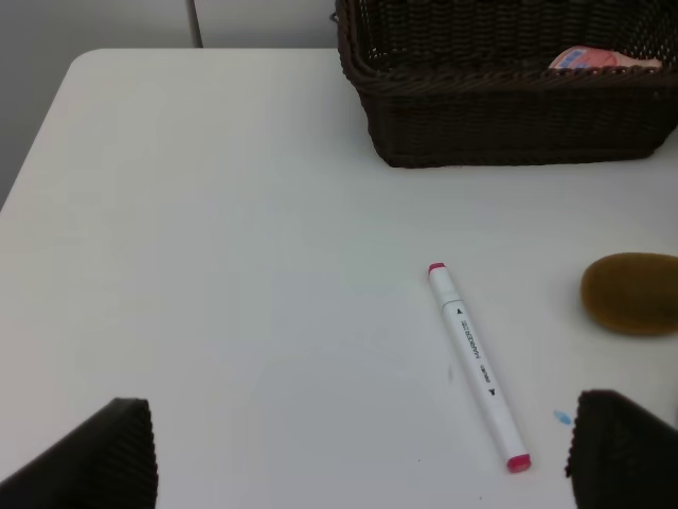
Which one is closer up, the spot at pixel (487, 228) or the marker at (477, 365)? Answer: marker at (477, 365)
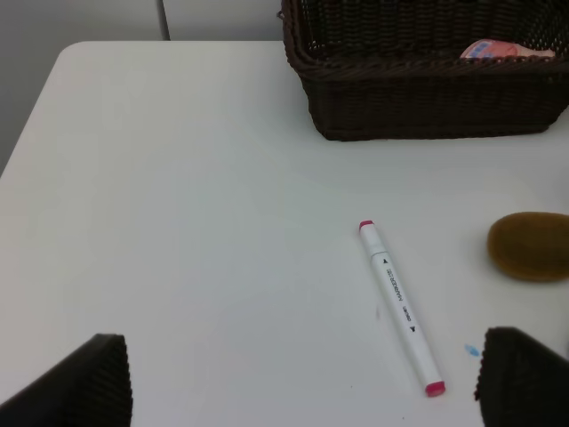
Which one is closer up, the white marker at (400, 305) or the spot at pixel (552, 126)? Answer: white marker at (400, 305)
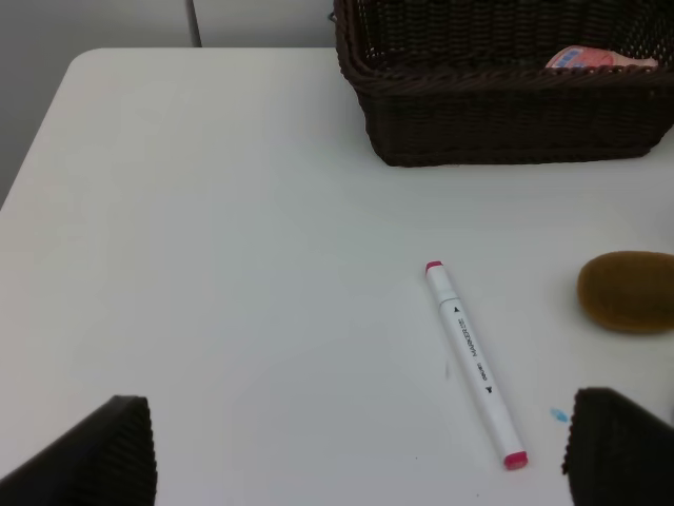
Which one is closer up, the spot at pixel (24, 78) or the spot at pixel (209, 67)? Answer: spot at pixel (209, 67)
